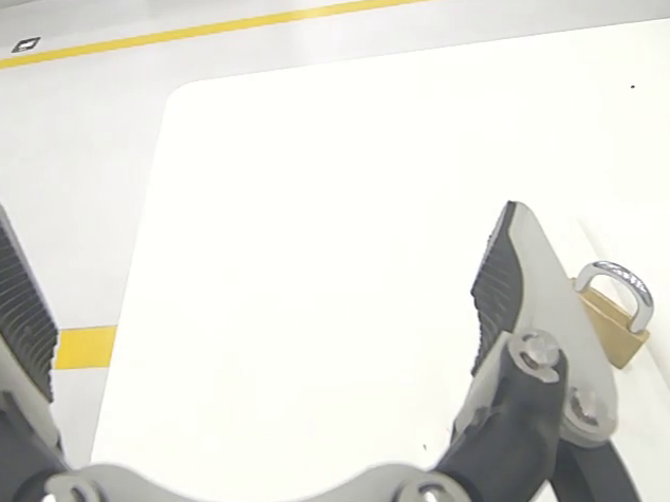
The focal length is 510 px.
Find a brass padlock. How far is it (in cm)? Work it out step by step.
Location: (621, 332)
Edges: (599, 261), (639, 348)
Span in the image = √((639 − 599)² + (348 − 261)²) = 96 px
Real span ≈ 4.9 cm
Distance = focal length × real span ÷ span in the image = 510 × 4.9 ÷ 96 = 26.0 cm
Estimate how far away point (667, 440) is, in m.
0.236
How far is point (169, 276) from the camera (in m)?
0.359
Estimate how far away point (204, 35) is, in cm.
218.5
